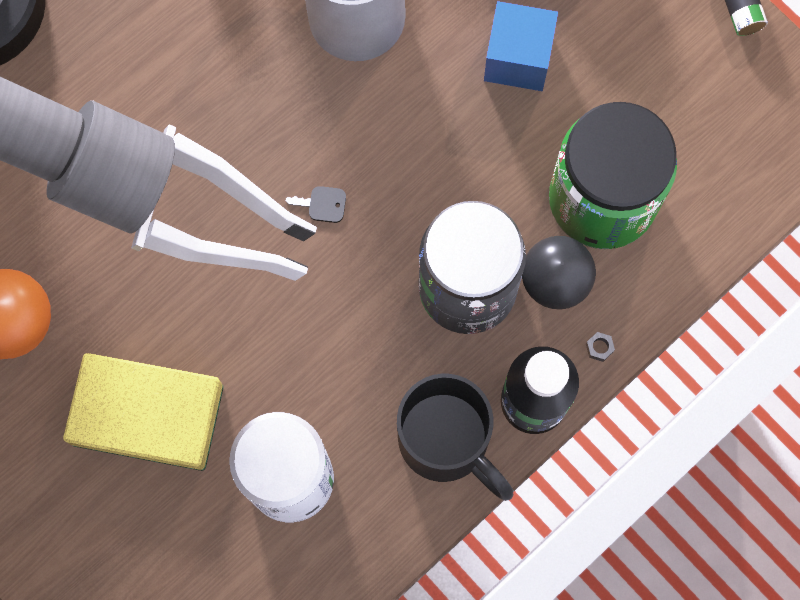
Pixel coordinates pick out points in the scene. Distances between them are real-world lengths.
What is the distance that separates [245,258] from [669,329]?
0.345 m

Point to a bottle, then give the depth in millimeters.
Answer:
[539, 389], 1040 millimeters

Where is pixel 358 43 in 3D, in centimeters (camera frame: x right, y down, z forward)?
(-3.3, -20.4, 119.1)

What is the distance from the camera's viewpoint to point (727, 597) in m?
2.031

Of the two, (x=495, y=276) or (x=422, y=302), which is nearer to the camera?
(x=495, y=276)

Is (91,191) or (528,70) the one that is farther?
(528,70)

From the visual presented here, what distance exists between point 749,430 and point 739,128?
3.132 feet

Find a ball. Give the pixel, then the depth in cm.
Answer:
(559,272), 112.5 cm

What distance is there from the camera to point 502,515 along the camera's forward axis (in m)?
2.060

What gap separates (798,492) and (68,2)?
127.0 centimetres

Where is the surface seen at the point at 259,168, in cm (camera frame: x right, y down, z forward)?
(-11.3, -10.6, 120.5)

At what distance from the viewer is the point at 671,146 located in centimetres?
108.9

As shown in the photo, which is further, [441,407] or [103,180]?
[441,407]

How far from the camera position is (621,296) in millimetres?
1178

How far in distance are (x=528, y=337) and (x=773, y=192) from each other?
0.755ft

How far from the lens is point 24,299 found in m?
1.123

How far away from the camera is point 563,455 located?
2.078 meters

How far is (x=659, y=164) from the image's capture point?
42.75 inches

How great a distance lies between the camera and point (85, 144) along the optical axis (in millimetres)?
977
